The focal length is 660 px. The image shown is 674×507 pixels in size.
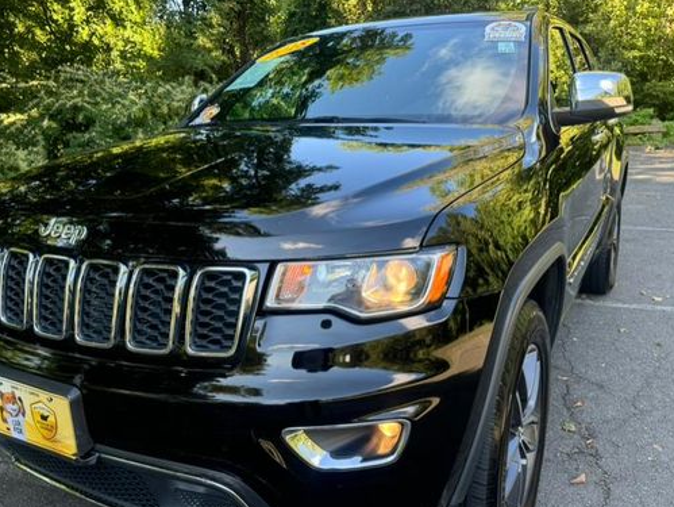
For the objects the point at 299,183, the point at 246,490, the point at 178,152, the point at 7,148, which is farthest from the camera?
the point at 7,148

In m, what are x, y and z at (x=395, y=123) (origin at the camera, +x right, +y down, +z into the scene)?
(0.22, -0.49, 2.51)

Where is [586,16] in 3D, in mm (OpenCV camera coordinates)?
(7746, -7347, 20858)

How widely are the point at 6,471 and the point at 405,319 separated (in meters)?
1.96

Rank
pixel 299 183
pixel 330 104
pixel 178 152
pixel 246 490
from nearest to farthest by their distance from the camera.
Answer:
pixel 246 490, pixel 299 183, pixel 178 152, pixel 330 104

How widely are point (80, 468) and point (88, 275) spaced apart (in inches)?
20.9

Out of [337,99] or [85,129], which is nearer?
[337,99]

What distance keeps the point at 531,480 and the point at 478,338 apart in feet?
2.73

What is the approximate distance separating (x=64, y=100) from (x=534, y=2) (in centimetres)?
1688

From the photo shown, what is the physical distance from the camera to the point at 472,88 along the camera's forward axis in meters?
2.71

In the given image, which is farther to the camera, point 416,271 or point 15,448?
point 15,448

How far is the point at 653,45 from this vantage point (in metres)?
18.5

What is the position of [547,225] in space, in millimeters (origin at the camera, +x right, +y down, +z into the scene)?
(704, -95, 2241)

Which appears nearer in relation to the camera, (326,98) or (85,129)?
(326,98)

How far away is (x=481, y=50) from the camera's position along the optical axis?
2869mm

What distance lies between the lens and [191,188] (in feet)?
5.86

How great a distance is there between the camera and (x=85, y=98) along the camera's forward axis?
751 cm

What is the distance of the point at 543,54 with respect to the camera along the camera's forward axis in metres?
2.83

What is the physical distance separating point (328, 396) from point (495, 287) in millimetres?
547

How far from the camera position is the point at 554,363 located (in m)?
3.57

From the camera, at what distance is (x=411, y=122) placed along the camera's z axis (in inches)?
99.5

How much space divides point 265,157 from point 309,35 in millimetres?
1679

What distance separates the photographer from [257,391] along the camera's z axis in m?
1.43
